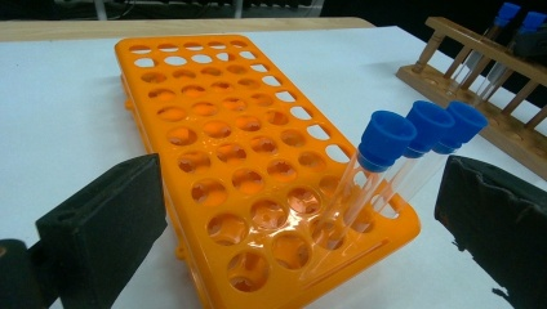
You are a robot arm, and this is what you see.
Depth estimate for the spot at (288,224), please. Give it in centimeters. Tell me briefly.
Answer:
Roughly 14.2 cm from the viewpoint.
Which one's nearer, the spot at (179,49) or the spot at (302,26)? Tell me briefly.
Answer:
The spot at (179,49), I think.
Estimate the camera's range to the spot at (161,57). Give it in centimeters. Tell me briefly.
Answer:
About 22.9 cm.
